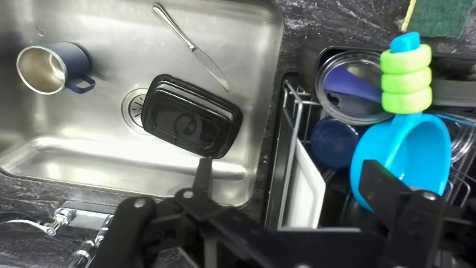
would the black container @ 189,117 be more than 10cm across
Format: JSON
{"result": true}
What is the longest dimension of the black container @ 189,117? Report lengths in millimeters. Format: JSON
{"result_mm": 212}
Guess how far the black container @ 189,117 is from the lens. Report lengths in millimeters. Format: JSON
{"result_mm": 591}
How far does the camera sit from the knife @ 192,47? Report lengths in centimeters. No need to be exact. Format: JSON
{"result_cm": 56}
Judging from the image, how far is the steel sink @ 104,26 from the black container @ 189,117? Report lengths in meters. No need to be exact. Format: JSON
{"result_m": 0.25}
